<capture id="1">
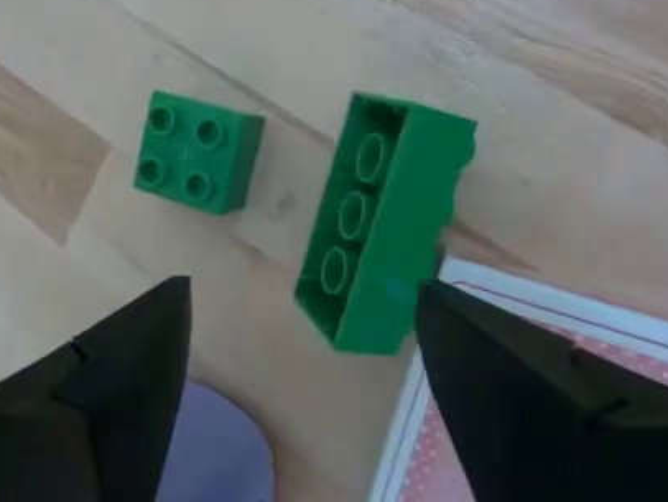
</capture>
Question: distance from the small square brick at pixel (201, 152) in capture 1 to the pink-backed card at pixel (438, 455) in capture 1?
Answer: About 109 mm apart.

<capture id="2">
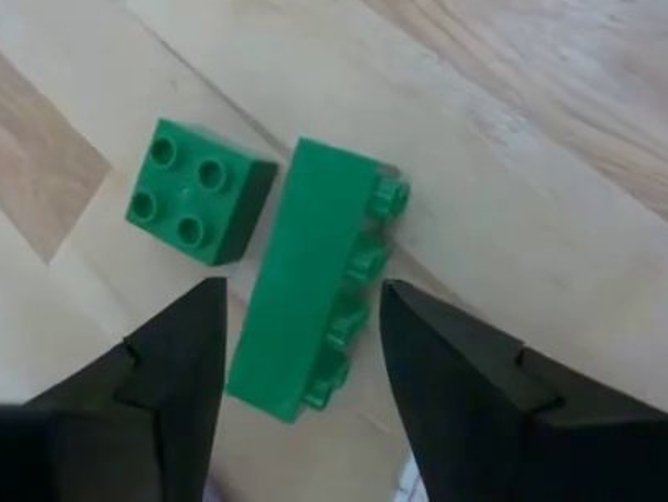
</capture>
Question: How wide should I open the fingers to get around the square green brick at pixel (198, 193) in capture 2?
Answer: Looks like 35 mm.

